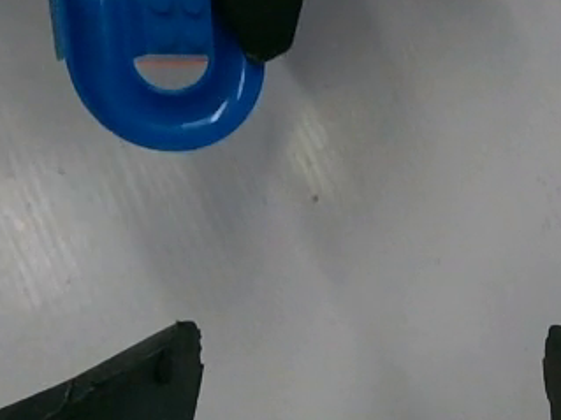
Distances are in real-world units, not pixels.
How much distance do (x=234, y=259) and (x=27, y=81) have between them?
0.118 metres

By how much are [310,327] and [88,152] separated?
12.4 cm

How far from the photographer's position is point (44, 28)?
1.071 feet

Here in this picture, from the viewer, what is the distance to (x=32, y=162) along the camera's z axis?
1.050 feet

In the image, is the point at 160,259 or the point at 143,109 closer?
the point at 143,109

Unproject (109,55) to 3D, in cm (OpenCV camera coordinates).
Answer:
(-4.0, -3.7, 17.6)

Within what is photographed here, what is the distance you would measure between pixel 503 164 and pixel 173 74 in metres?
0.156

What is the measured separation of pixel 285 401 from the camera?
1.021ft

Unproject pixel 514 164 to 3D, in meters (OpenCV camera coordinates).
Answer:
(0.113, -0.023, 0.325)

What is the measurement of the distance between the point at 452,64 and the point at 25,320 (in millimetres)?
225

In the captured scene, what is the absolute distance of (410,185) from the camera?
323 millimetres

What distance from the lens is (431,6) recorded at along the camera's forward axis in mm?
332

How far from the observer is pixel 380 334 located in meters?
0.315

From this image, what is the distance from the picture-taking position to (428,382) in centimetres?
31.3

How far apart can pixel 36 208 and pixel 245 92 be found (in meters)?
0.164

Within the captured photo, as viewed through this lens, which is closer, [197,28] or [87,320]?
[197,28]

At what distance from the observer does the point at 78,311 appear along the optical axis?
12.36 inches

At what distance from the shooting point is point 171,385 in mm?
135

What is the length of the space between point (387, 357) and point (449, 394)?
0.034 meters

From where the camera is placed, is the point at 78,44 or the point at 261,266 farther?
the point at 261,266

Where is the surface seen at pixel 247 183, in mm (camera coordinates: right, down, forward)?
(-14, -12, 321)
